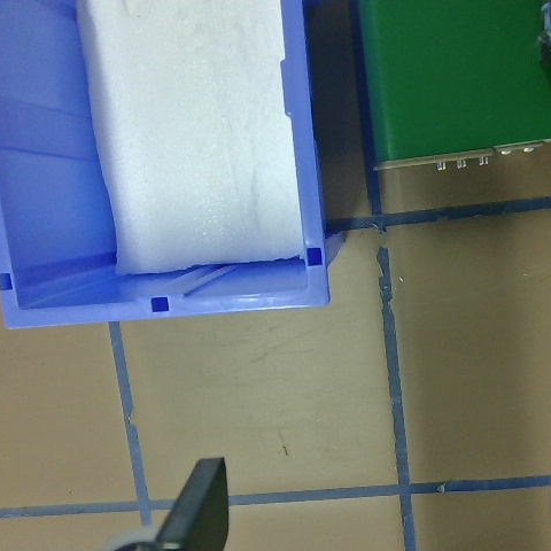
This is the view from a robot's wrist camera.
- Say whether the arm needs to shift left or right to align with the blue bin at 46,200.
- That's left.
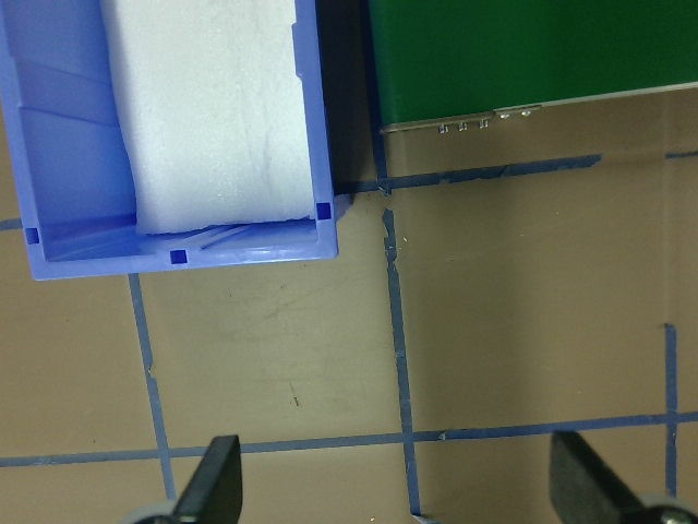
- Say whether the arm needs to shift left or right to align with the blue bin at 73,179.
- That's left.
